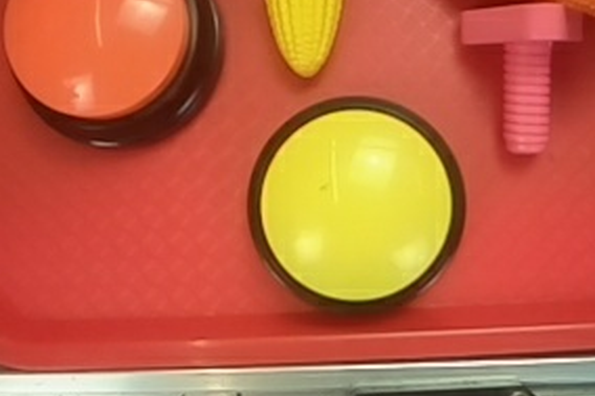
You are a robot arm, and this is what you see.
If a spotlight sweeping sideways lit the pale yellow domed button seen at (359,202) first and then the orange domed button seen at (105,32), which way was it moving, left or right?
Left
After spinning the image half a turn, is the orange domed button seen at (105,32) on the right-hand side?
Yes
